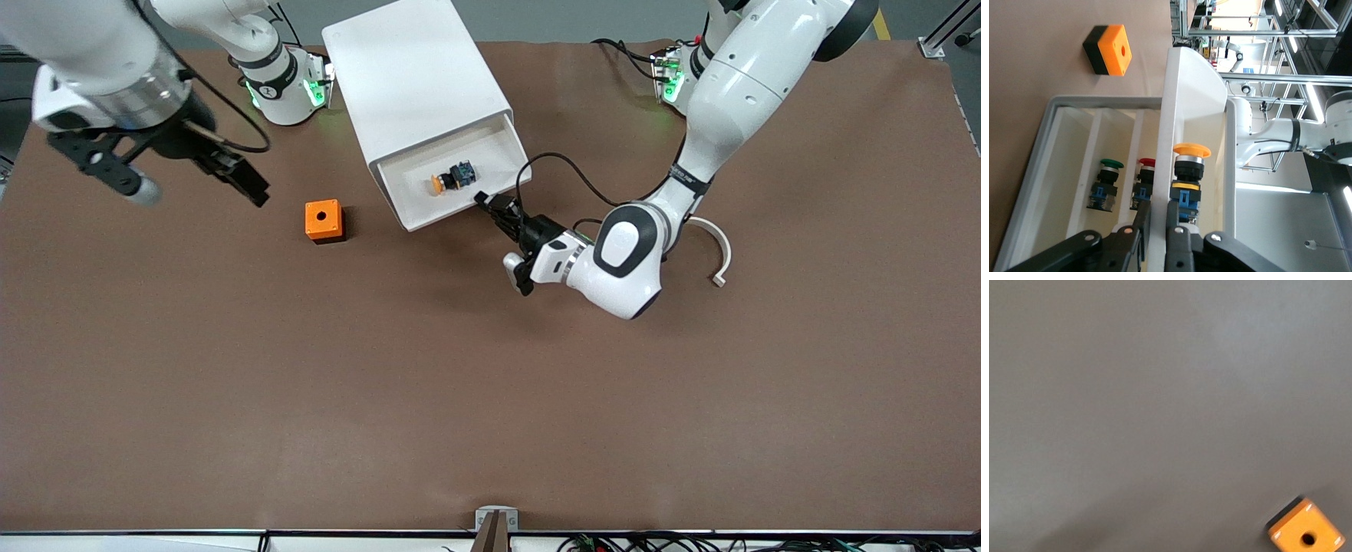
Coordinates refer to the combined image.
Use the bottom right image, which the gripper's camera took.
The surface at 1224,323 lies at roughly 0.610 m from the camera.
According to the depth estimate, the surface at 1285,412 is 0.602 m from the camera.
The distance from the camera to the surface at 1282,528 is 0.546 m.
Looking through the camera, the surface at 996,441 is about 0.649 m away.
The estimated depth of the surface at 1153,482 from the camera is 0.625 m.
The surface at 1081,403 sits 0.635 m from the camera.
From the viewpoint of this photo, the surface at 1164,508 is 0.624 m away.
